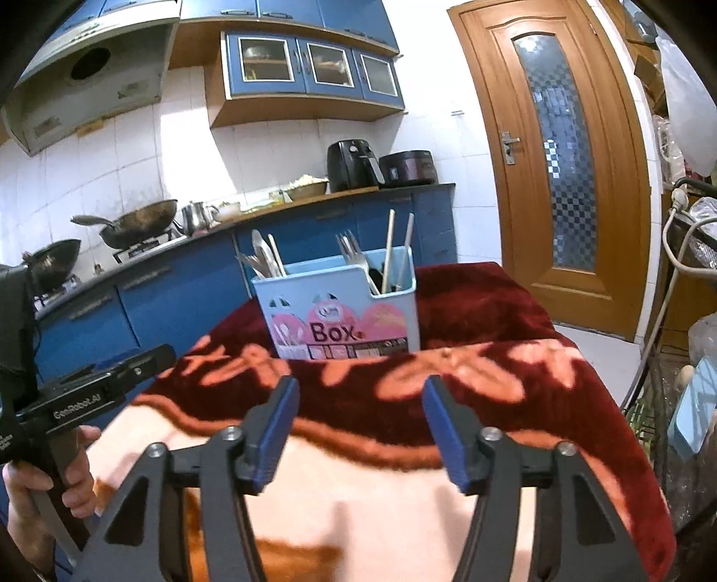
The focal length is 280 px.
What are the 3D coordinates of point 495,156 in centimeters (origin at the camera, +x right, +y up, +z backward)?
(71.3, 80.5, -114.2)

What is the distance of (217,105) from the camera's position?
0.804 meters

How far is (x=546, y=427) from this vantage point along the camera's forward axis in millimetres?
161

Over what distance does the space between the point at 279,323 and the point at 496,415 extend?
25.6 cm

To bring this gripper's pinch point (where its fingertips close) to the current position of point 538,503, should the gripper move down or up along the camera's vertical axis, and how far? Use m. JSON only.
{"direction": "down", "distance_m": 0.024}

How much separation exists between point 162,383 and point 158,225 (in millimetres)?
651

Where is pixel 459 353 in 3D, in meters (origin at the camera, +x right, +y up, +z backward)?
(0.106, -0.045, -0.275)

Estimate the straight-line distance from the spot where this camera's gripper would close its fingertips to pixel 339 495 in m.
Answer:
0.093

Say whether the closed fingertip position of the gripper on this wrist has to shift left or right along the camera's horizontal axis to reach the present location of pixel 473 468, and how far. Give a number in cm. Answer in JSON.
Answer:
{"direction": "right", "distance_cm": 3.1}

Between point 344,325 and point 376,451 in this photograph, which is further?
point 344,325

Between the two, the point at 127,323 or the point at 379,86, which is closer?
the point at 127,323

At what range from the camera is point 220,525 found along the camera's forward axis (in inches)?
1.55

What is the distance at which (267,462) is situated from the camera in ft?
0.230

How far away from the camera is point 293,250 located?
2.822 feet

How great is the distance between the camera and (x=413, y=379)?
0.849 ft

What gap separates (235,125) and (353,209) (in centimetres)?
79.1

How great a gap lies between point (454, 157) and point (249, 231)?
1.217 metres

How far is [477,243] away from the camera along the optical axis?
146.7cm

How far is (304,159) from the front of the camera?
132.8 cm

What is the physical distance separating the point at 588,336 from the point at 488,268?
3.696ft

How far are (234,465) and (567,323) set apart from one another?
162.9 centimetres

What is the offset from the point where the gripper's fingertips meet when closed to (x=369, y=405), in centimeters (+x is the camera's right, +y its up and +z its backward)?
(0.8, -4.8, -10.7)

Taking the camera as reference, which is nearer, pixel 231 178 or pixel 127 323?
pixel 127 323

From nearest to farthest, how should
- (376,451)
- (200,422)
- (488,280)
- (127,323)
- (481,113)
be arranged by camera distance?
(376,451)
(200,422)
(488,280)
(127,323)
(481,113)

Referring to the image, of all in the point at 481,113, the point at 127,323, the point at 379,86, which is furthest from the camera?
the point at 379,86

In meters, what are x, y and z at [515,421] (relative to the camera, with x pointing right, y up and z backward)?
(0.122, -0.087, -0.178)

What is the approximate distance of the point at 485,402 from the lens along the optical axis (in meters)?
0.206
